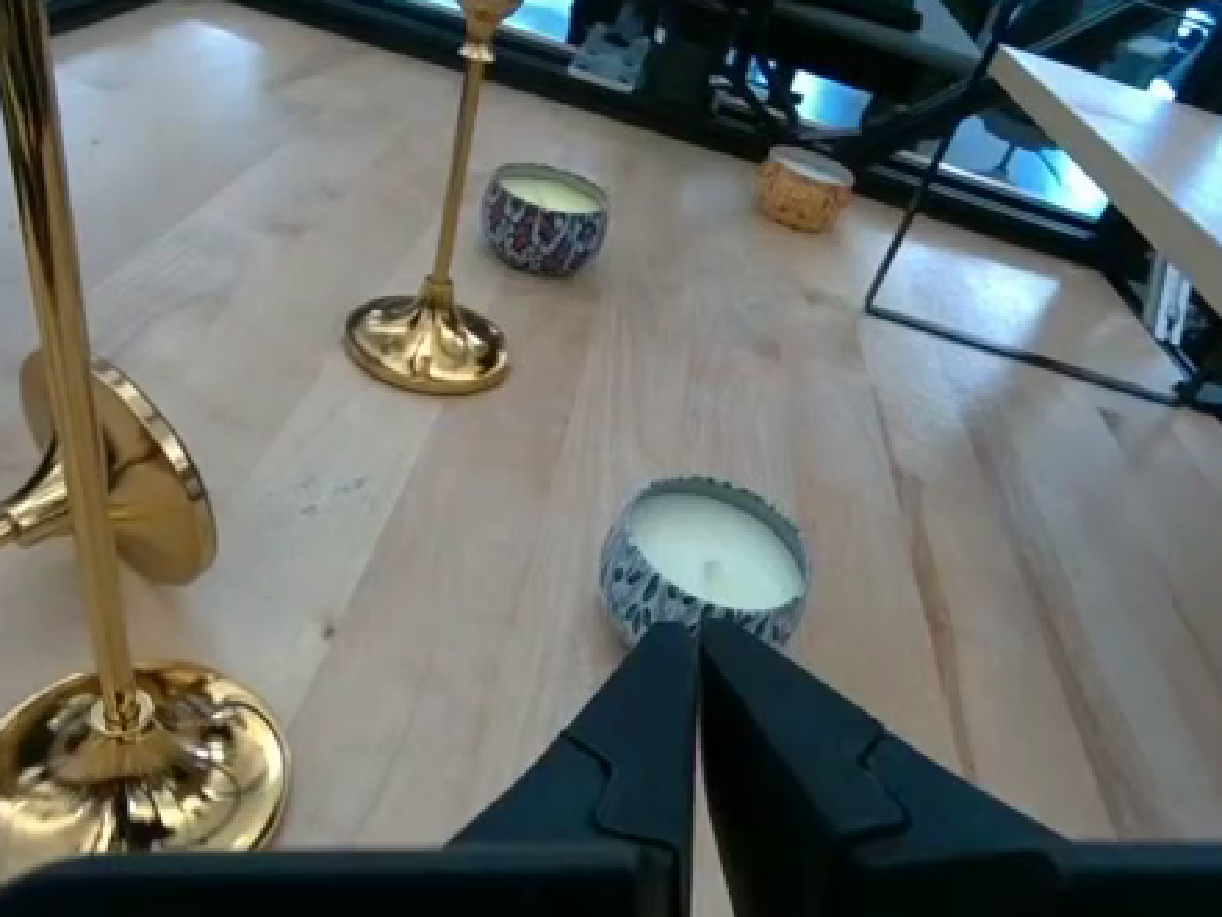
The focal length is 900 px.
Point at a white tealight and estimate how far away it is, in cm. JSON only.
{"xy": [716, 552], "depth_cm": 26.9}
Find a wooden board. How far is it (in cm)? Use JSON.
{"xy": [1090, 621], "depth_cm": 34.1}
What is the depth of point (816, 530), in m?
0.340
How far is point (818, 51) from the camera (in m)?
0.690
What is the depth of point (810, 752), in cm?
7.1
